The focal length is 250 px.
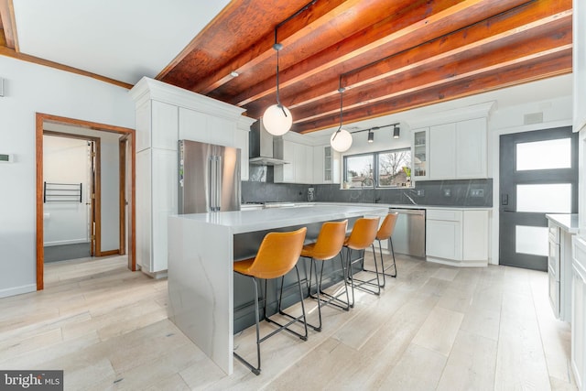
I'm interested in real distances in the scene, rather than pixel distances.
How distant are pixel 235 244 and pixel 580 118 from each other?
7.18 feet

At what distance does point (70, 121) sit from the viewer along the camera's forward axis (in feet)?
10.1

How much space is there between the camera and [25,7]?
209 cm

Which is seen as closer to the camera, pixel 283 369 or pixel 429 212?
pixel 283 369

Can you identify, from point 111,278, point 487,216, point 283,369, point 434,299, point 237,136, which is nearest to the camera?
point 283,369

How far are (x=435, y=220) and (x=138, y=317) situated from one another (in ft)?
13.6

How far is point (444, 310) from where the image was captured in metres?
2.39

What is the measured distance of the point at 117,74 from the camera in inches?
129

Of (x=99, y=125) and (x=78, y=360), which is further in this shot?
(x=99, y=125)

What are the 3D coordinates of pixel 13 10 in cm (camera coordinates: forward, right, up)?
(213, -235, 155)

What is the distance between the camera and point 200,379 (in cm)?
150

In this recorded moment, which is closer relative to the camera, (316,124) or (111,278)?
(111,278)

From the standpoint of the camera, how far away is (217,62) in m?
2.96

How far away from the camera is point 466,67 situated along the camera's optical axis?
9.29 feet

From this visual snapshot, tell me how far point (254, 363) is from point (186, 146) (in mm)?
2695

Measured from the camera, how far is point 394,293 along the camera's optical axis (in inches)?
110

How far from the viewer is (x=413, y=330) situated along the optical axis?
2.05m

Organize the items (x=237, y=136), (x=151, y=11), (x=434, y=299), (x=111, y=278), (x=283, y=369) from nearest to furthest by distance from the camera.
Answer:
1. (x=283, y=369)
2. (x=151, y=11)
3. (x=434, y=299)
4. (x=111, y=278)
5. (x=237, y=136)

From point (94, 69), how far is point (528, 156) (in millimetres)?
6069

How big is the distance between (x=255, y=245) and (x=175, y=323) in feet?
3.05

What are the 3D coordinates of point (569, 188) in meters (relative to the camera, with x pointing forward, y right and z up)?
(3.48, 3.79, 0.10)

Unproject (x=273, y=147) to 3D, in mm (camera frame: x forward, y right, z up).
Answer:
(5223, -405, 980)

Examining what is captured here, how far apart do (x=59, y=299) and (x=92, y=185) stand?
2.55 meters
